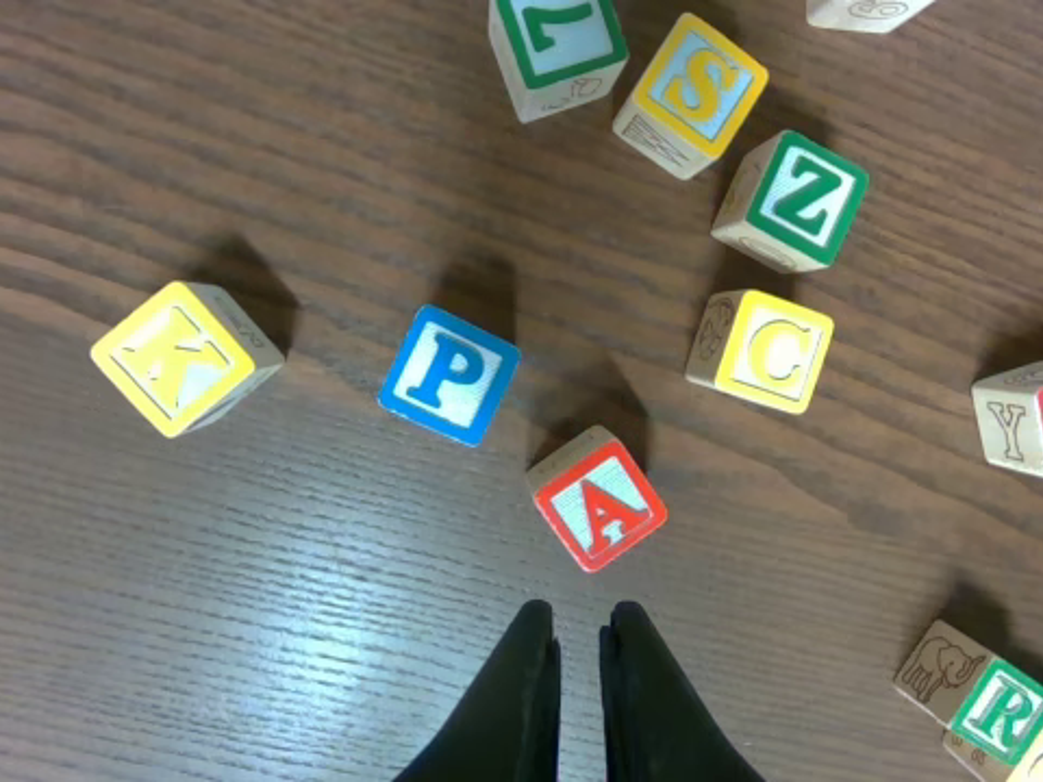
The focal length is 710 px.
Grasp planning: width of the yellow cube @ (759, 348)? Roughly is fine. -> 4 centimeters
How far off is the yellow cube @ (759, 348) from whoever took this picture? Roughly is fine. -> 20 centimeters
